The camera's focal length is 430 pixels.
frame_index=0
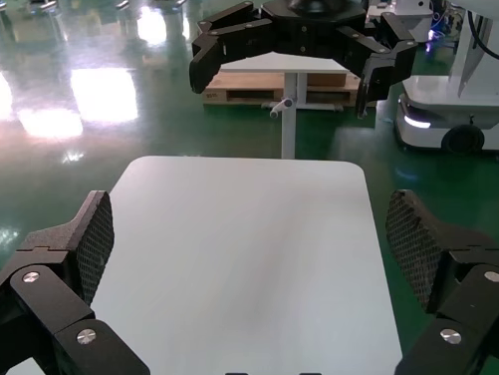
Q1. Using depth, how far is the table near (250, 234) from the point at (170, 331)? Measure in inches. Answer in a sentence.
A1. The distance of the table near (250, 234) from the point at (170, 331) is about 10.3 inches.

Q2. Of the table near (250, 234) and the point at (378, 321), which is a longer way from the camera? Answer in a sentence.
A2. From the camera's viewpoint, the farther of the table near (250, 234) and the point at (378, 321) is the table near (250, 234).

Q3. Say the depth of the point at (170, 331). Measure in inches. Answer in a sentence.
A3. Measured from the camera, the point at (170, 331) is 25.9 inches away.

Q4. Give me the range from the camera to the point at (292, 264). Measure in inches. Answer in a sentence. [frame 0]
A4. The point at (292, 264) lies at roughly 31.3 inches from the camera.

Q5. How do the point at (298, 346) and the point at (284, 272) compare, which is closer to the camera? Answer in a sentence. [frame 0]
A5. Measured from the camera, the closer of the point at (298, 346) and the point at (284, 272) is the point at (298, 346).

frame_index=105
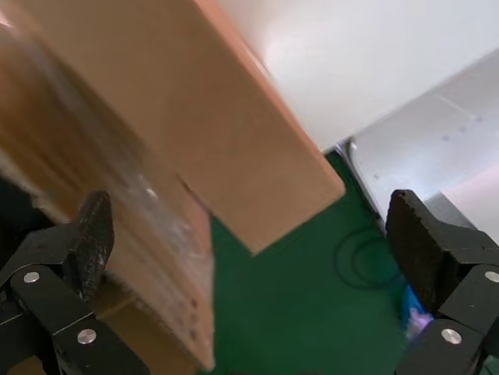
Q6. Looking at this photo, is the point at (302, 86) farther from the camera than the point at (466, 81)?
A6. No.

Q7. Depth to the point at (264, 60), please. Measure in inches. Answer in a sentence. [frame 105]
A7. The point at (264, 60) lies at roughly 16.4 inches from the camera.

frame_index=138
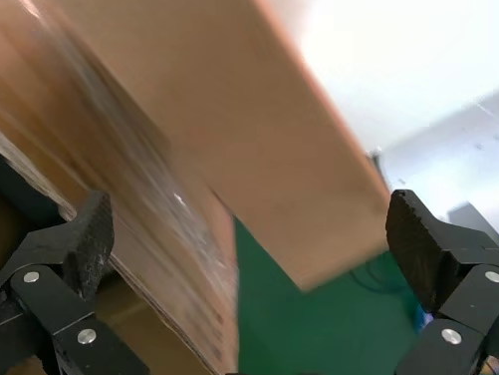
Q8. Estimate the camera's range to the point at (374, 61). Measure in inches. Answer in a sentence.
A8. The picture puts the point at (374, 61) at a depth of 16.0 inches.

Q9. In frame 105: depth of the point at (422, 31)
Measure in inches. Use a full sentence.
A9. The distance between the camera and the point at (422, 31) comes out to 16.7 inches.

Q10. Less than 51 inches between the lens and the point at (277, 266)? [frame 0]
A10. Yes.

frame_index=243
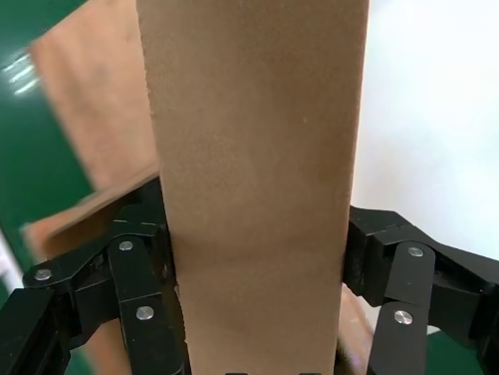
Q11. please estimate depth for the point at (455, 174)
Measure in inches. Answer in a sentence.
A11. The camera sees the point at (455, 174) at a depth of 23.2 inches.

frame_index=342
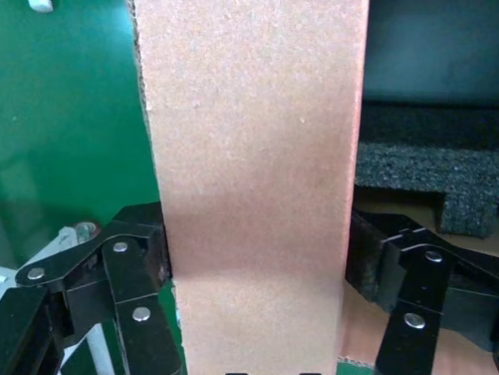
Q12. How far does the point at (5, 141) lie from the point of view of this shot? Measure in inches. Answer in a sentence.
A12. The camera is separated from the point at (5, 141) by 71.9 inches.

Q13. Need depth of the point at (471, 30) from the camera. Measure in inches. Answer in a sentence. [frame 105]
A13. Judging by eye, the point at (471, 30) is 16.9 inches from the camera.

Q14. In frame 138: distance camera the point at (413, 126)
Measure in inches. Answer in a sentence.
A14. The camera sees the point at (413, 126) at a depth of 17.5 inches.

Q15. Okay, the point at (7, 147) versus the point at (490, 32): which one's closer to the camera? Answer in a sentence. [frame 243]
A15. Of the point at (7, 147) and the point at (490, 32), the one in front from the camera's view is the point at (490, 32).

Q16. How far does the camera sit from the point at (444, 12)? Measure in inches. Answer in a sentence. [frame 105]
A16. Along the camera's viewing axis, the point at (444, 12) is 16.5 inches out.

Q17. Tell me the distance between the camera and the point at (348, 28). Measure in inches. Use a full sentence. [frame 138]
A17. The distance between the camera and the point at (348, 28) comes out to 15.3 inches.

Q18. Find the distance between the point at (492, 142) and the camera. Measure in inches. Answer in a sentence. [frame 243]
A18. The point at (492, 142) appears at a camera distance of 22.6 inches.

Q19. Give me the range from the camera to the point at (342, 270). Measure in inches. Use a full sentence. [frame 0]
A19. The distance between the camera and the point at (342, 270) comes out to 31.1 inches.

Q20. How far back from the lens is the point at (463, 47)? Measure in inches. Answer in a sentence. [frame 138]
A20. Seen from the camera, the point at (463, 47) lies at a depth of 16.0 inches.

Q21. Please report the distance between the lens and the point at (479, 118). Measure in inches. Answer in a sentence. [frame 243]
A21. The range from the camera to the point at (479, 118) is 22.4 inches.

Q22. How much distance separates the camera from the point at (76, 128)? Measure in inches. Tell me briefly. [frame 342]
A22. The depth of the point at (76, 128) is 65.6 inches.

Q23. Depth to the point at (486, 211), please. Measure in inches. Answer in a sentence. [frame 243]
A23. The estimated depth of the point at (486, 211) from the camera is 23.4 inches.

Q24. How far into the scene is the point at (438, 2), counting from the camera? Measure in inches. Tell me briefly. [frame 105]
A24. The scene depth at the point at (438, 2) is 16.2 inches.

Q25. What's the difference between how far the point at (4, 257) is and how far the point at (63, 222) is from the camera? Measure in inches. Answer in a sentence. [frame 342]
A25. Seen from the camera, the point at (4, 257) lies further off than the point at (63, 222) by about 11.9 inches.

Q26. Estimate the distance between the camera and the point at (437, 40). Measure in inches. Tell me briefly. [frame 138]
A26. The point at (437, 40) sits 15.8 inches from the camera.

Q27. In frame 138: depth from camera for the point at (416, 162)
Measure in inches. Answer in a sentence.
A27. Measured from the camera, the point at (416, 162) is 35.1 inches away.

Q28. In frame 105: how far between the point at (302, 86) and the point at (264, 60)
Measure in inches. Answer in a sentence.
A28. A straight line from the point at (302, 86) to the point at (264, 60) would be 1.9 inches long.

